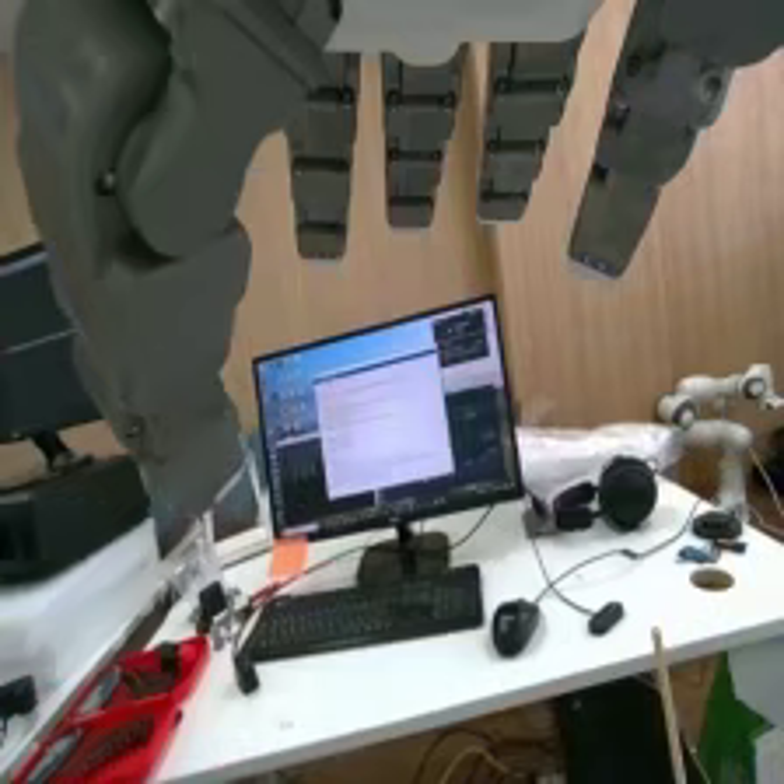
1. In a list sorted by decreasing x-coordinate, would an object exactly at the image centre come before or after the mouse?
after
2. For the mouse to be deleted by the crop, which half of the frame should be trimmed off, right or left?
right
3. Sweeping a ruler's edge bottom-to-top across the picture, which object does it meet first, the monitor or the mouse?
the mouse
